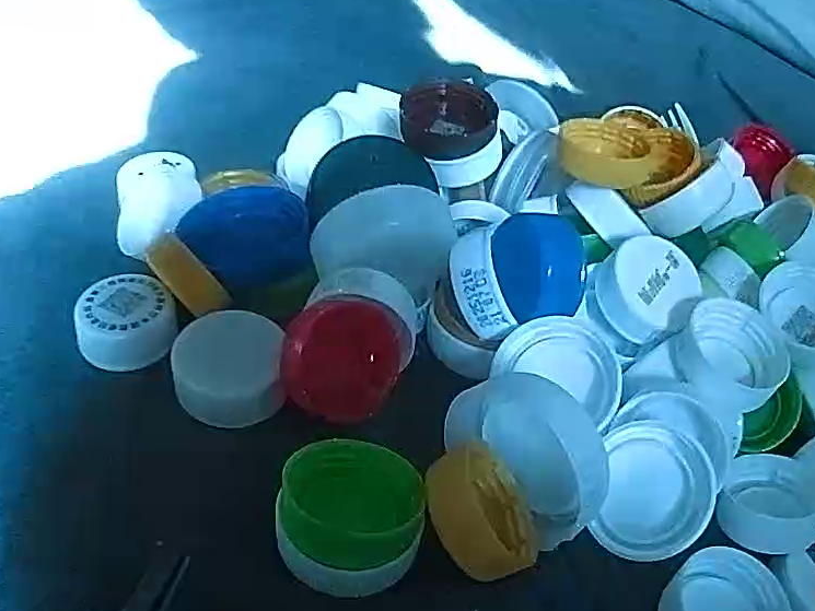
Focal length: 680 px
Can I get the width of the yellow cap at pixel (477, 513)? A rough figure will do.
19 millimeters.
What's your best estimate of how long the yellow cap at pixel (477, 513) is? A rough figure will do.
29 millimeters.
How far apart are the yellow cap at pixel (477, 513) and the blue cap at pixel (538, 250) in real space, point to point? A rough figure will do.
66 millimeters.
